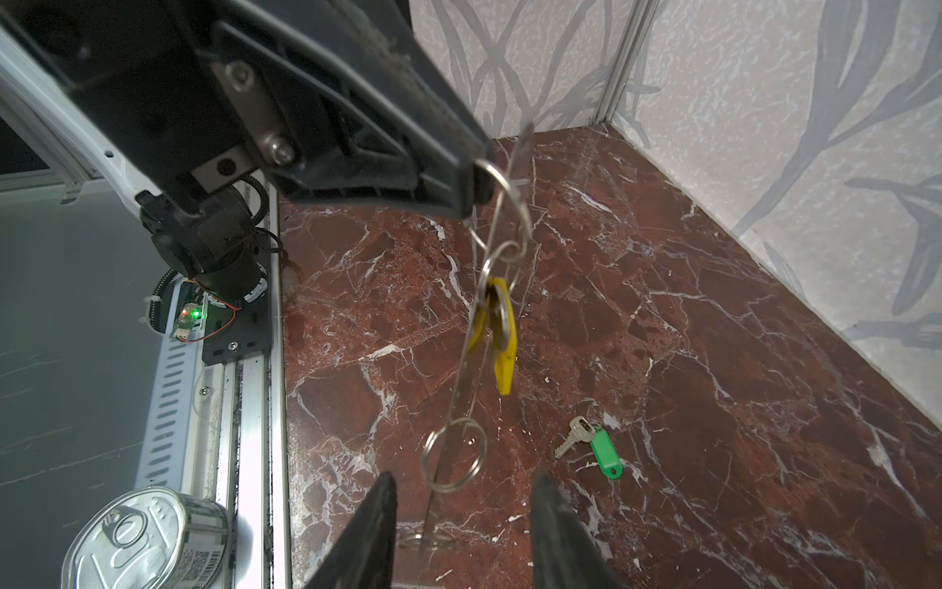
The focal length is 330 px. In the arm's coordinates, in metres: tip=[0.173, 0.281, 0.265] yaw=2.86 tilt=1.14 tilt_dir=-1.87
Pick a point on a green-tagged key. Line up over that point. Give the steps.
Green-tagged key: pixel (610, 463)
Spot straight below the gripper: (445, 549)
Gap right in the picture ~ 0.169 m
Gap up in the picture ~ 0.067 m
Picture right, in the arm's axes = (cos(yaw), sin(yaw)) = (cos(2.86), sin(2.86)) = (-0.961, 0.278)
Picture up, in the arm's axes = (-sin(yaw), cos(yaw)) = (-0.278, -0.961)
Move = gap right * picture right + gap up * picture up = 0.169 * (-0.961, 0.278) + 0.067 * (-0.278, -0.961) = (-0.181, -0.017) m
Goal = tip + move = (0.173, 0.281) + (-0.181, -0.017) = (-0.008, 0.264) m
Distance to move = sqrt((-0.181)**2 + (-0.017)**2) = 0.182 m
Lined up to begin with (within 0.02 m)? 0.182 >= 0.02, so no
